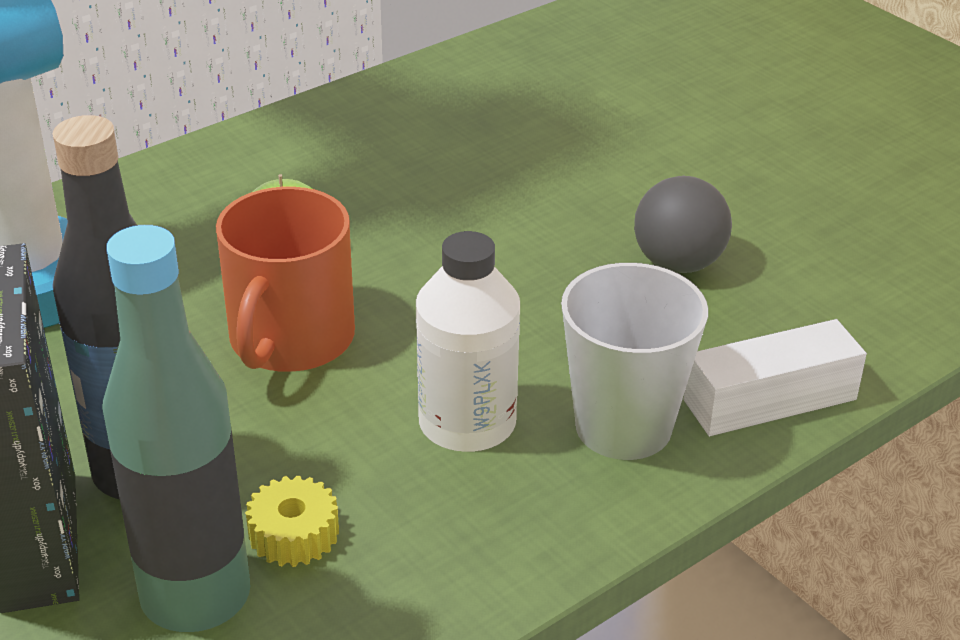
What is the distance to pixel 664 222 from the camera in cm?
102.4

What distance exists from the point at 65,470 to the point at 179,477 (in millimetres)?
134

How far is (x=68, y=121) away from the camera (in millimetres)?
774

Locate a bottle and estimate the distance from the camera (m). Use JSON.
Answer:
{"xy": [467, 348], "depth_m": 0.872}

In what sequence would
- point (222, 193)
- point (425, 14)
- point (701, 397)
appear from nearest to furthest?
point (701, 397)
point (222, 193)
point (425, 14)

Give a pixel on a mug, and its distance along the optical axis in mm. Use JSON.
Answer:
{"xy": [290, 292], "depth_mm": 940}

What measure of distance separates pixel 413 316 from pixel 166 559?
30.0 centimetres

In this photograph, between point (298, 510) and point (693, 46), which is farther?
point (693, 46)

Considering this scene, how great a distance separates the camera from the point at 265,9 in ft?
7.446

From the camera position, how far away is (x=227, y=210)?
3.174ft

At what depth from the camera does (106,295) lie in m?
0.799

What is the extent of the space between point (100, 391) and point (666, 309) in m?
0.333

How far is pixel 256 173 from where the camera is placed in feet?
3.804

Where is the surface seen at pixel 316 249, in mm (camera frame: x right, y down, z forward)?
(-108, -47, 1013)

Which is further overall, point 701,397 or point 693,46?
point 693,46

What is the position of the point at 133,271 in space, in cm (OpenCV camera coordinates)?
(-15.4, -2.2, 68.2)

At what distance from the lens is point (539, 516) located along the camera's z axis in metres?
0.881

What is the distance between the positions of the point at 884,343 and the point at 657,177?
237mm

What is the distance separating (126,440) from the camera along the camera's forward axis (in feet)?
2.398
